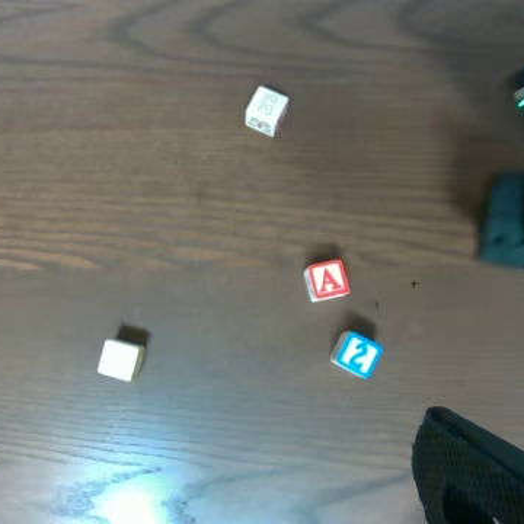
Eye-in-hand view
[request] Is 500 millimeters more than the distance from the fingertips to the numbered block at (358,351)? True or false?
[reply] True
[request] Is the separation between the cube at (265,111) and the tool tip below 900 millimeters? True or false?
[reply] True
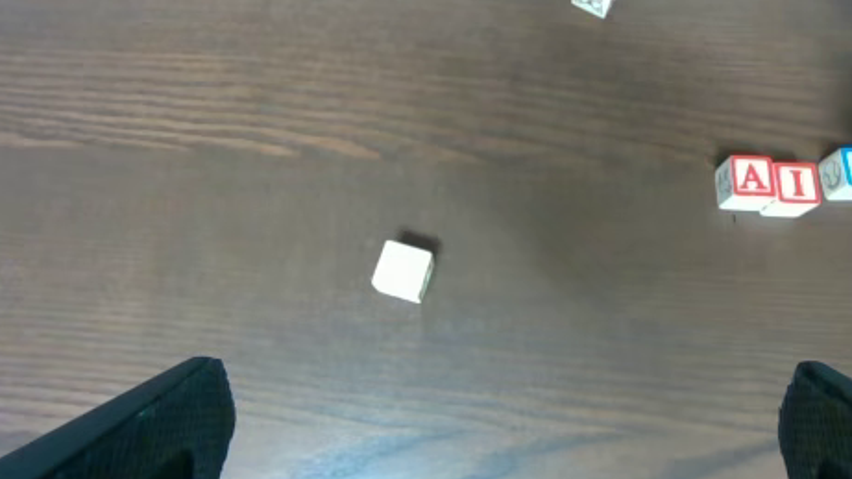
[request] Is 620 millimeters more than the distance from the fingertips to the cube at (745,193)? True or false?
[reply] True
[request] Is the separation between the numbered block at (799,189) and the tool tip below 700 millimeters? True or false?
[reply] True
